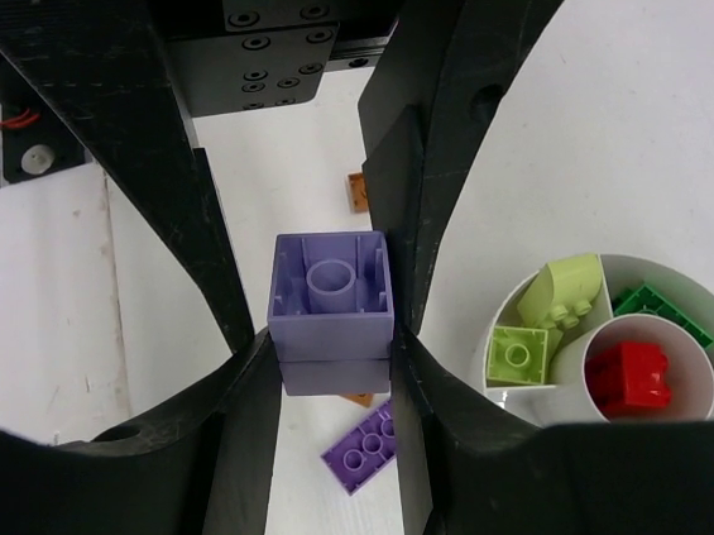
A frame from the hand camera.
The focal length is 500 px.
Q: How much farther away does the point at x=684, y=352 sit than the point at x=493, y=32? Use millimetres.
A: Just about 156 millimetres.
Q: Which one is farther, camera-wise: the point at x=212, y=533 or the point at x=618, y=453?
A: The point at x=212, y=533 is more distant.
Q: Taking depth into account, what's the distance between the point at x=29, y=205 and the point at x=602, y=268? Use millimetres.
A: They're about 457 millimetres apart.
